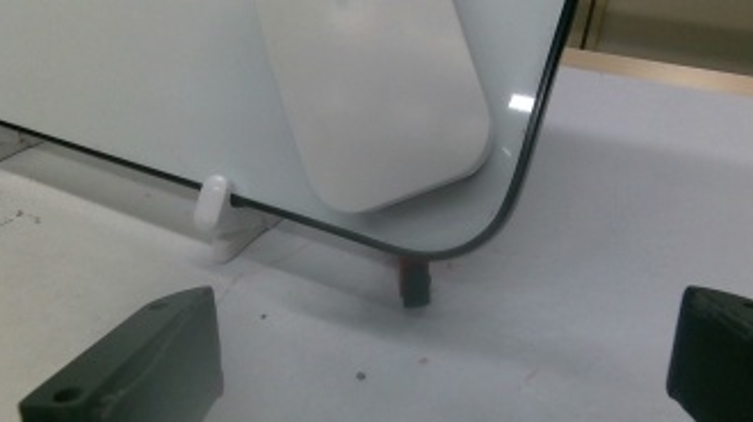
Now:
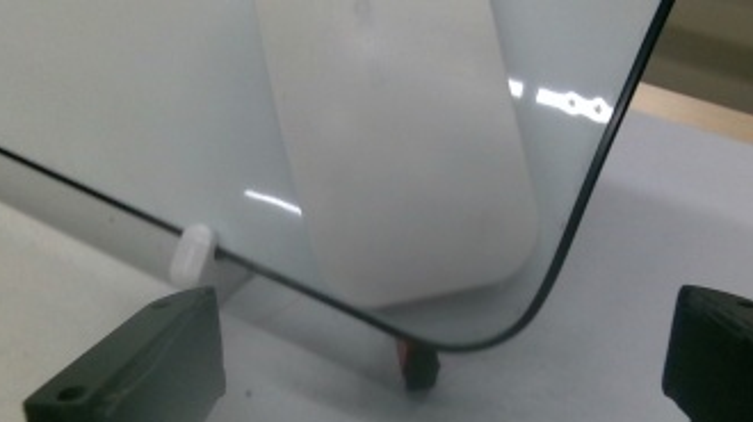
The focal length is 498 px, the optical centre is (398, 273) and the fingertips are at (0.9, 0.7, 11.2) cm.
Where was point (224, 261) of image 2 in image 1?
[240, 207]
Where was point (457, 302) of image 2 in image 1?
[437, 210]
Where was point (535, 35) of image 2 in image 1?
out of view
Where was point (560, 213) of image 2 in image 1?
[519, 123]
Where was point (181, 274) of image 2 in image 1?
[203, 220]
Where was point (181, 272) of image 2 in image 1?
[202, 218]
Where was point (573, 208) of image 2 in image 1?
[530, 118]
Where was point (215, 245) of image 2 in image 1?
[230, 191]
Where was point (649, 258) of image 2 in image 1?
[640, 196]
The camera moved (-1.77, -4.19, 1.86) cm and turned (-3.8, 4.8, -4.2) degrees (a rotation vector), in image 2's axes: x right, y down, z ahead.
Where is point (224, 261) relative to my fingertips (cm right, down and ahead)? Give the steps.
Match in image 1: (240, 207)
Lens distortion: small
With the camera's turn undone = (240, 207) rotated by (3.8, -4.8, 4.2) degrees = (197, 157)
Disparity in y = 157 - 261 = -104 px
Pixels from centre = 157 - 273 = -116 px
Depth = (focal length * move down - pixels from centre * move ahead) / disparity = (498 * (-4.19) - (-116) * 1.86) / (-104) = (-2086.62 - (-215.76)) / (-104) = -1870.86 / (-104) = 18.0 cm
Right of the camera = (x - centre x) * depth / focal length = (224 - 398) * 18.0 / 498 = -6.3 cm
Down from the camera = (y - centre y) * depth / focal length = (261 - 273) * 18.0 / 498 = -0.4 cm
From the fingertips = (right, down, depth) - fingertips = (-6.3, -0.4, 18.0) - (0.9, 0.7, 11.2) = (-7.2, -1.1, 6.8) cm
Between the fingers? no
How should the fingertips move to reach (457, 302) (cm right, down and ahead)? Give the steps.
Match in image 1: (437, 210)
Lens distortion: small
With the camera's turn undone = (437, 210) rotated by (3.8, -4.8, 4.2) degrees = (401, 178)
Disparity in y = 178 - 302 = -124 px
Pixels from centre = 178 - 273 = -95 px
Depth = (focal length * move down - pixels from centre * move ahead) / disparity = (498 * (-4.19) - (-95) * 1.86) / (-124) = (-2086.62 - (-176.7)) / (-124) = -1909.92 / (-124) = 15.4 cm
Right of the camera = (x - centre x) * depth / focal length = (457 - 398) * 15.4 / 498 = 1.8 cm
Down from the camera = (y - centre y) * depth / focal length = (302 - 273) * 15.4 / 498 = 0.9 cm
From the fingertips = (right, down, depth) - fingertips = (1.8, 0.9, 15.4) - (0.9, 0.7, 11.2) = (0.9, 0.2, 4.2) cm
Between the fingers? no
